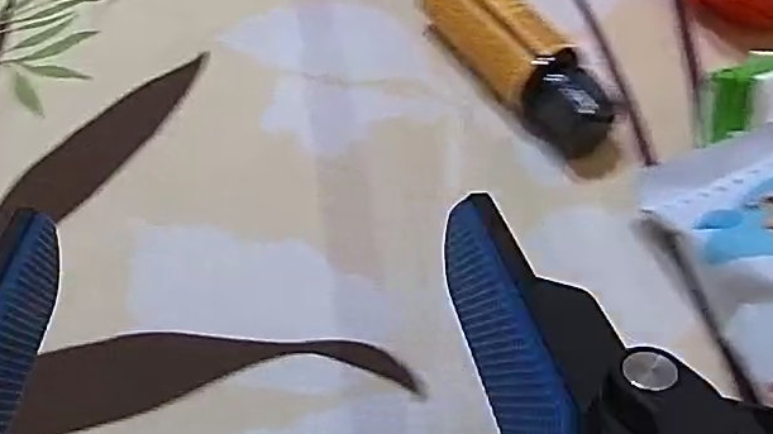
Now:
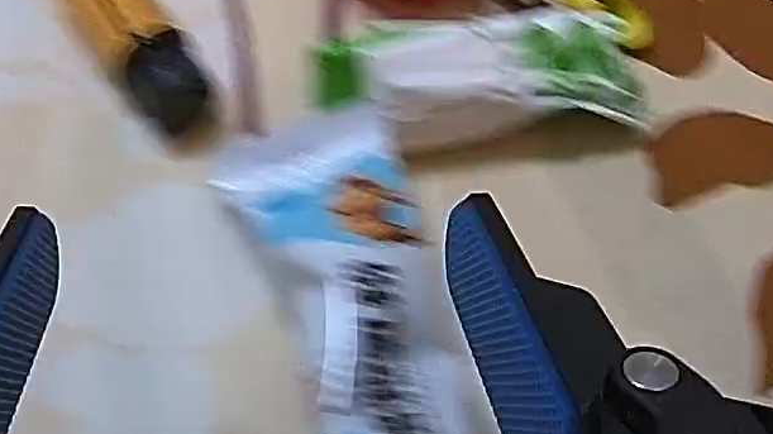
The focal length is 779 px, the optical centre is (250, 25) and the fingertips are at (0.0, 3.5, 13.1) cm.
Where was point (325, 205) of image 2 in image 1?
[764, 223]
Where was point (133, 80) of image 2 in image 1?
[533, 101]
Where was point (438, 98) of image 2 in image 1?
out of view
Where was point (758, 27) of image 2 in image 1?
out of view
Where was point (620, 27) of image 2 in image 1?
out of view
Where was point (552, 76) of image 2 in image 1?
out of view
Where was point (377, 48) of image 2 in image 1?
[763, 73]
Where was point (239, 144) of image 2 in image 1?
[642, 165]
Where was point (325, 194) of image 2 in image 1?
[757, 212]
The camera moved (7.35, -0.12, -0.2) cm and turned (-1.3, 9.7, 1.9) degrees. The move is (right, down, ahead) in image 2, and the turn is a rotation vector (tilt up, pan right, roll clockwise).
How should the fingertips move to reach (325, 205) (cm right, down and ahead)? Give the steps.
In image 1: (764, 223)
Lens distortion: too large to triangulate
Depth by eye ≈ 16.1 cm
Right of the camera = (x − centre x) × depth / focal length = (325 − 250) × 16.1 / 779 = 1.6 cm
Down from the camera = (y − centre y) × depth / focal length = (205 − 25) × 16.1 / 779 = 3.7 cm
From the fingertips = (right, down, depth) − fingertips = (1.6, 3.7, 16.1) − (0.0, 3.5, 13.1) = (1.6, 0.2, 3.0) cm
Would closing now pinch that exact spot? no
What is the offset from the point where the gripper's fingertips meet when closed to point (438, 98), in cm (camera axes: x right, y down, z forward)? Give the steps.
In image 1: out of view, so can't triangulate
Depth by eye ≈ 18.5 cm
Right of the camera ≈ 4.6 cm
Down from the camera ≈ 1.8 cm
From the fingertips = (right, down, depth) − fingertips = (4.6, 1.8, 18.5) − (0.0, 3.5, 13.1) = (4.6, -1.7, 5.4) cm
Would closing now pinch that exact spot? no
